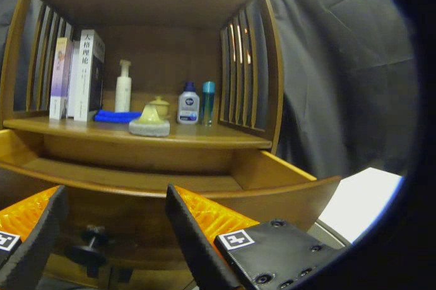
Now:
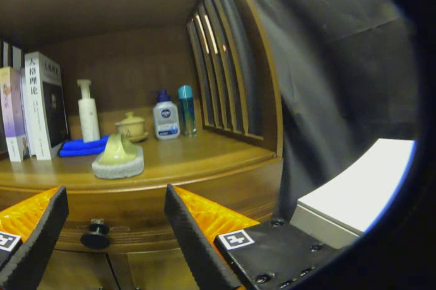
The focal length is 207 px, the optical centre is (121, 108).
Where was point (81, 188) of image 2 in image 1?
[117, 137]
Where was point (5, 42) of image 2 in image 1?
[62, 17]
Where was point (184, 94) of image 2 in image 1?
[208, 89]
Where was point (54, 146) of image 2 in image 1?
[91, 111]
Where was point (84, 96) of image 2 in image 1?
[123, 74]
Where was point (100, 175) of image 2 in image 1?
[134, 131]
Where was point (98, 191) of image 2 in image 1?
[130, 141]
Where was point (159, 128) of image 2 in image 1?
[181, 113]
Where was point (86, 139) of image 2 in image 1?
[117, 110]
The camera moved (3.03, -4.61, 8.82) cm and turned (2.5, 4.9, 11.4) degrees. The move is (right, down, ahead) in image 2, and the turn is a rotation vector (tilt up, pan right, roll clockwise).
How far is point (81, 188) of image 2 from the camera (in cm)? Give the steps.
In image 1: (117, 137)
Lens distortion: too large to triangulate
Depth by eye ≈ 25.0 cm
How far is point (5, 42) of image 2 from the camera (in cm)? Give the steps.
In image 1: (62, 17)
Lens distortion: too large to triangulate
Depth by eye ≈ 51.7 cm
